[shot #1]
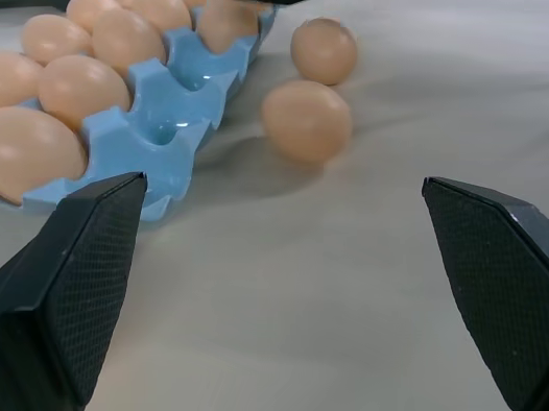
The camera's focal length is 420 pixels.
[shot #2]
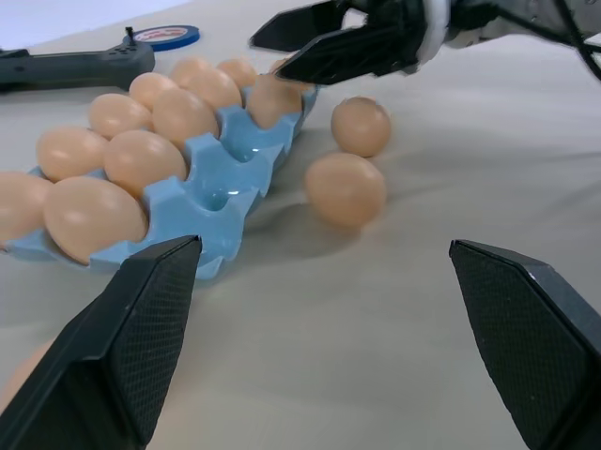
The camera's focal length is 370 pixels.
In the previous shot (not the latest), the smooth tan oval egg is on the left.
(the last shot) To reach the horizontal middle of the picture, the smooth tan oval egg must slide right.
